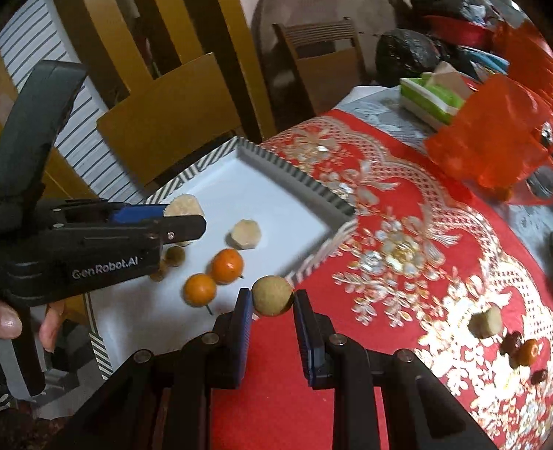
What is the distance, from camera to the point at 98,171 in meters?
0.532

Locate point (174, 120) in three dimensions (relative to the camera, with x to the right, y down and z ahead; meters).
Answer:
(-0.293, -0.308, 0.561)

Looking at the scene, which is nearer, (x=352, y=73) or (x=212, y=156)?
(x=212, y=156)

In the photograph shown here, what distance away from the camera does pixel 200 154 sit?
2.532ft

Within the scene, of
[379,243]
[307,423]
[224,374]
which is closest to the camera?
[224,374]

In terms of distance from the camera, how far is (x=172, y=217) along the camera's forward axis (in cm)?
14.1

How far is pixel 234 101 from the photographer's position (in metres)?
0.736

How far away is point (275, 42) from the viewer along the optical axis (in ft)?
2.059

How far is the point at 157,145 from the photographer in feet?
1.866

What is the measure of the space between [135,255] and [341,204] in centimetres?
19.3

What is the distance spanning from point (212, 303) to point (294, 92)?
0.779 m

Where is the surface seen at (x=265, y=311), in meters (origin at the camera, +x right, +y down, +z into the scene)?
(-0.006, 0.048, 0.120)

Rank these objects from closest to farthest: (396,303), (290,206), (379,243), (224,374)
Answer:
(224,374) → (396,303) → (379,243) → (290,206)

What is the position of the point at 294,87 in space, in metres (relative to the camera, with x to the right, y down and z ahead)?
(0.067, -0.490, 0.698)

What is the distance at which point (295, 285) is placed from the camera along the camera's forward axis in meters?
0.211

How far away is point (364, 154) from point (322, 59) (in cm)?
58.9

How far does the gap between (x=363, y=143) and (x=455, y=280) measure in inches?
9.46

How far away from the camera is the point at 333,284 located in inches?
8.30

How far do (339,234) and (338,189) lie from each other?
0.304 ft

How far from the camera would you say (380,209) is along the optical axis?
9.81 inches

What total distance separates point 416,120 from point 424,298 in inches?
14.04

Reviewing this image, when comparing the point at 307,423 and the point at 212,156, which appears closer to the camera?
the point at 307,423

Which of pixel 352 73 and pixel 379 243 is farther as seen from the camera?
pixel 352 73
